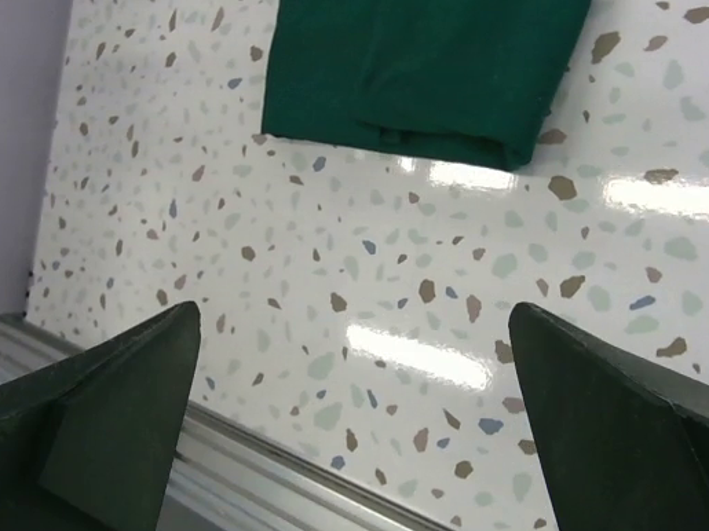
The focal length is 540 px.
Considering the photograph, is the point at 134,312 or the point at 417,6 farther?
the point at 134,312

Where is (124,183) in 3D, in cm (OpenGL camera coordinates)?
(-27.6, 9.8, -64.7)

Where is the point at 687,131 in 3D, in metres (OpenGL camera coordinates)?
(0.216, 0.087, -0.343)

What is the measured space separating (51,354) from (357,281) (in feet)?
1.556

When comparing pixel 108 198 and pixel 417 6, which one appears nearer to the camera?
pixel 417 6

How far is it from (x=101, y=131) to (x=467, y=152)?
0.489 m

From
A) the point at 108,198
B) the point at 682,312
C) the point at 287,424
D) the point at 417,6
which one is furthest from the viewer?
the point at 108,198

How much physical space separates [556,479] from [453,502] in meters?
0.335

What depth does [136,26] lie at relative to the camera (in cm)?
64.3

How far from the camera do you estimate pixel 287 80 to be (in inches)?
19.02

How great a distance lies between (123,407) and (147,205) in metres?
0.563

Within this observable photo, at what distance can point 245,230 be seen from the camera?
54.2 centimetres

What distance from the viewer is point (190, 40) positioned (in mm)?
591

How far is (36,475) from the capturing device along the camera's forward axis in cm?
7.6

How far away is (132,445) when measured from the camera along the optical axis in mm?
107

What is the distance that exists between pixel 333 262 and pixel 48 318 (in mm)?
466

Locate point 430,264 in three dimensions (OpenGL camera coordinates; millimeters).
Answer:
(61, 1, -436)

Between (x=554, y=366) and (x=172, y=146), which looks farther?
(x=172, y=146)

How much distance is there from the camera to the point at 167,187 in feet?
1.986

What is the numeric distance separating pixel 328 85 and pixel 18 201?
1.825 ft

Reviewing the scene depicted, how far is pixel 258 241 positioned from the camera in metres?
0.533

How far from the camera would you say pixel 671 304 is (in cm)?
34.7

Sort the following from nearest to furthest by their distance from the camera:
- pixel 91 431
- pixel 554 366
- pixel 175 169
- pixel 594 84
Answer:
pixel 91 431
pixel 554 366
pixel 594 84
pixel 175 169
